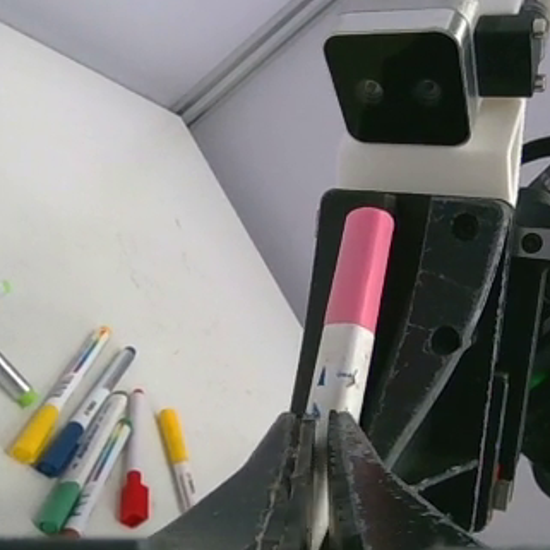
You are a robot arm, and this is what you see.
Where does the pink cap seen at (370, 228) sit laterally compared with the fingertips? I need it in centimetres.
right: 1.2cm
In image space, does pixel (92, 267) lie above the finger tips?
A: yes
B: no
A
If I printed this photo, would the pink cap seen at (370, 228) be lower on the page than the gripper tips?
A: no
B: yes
A
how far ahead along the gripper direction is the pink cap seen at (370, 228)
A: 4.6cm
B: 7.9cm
A
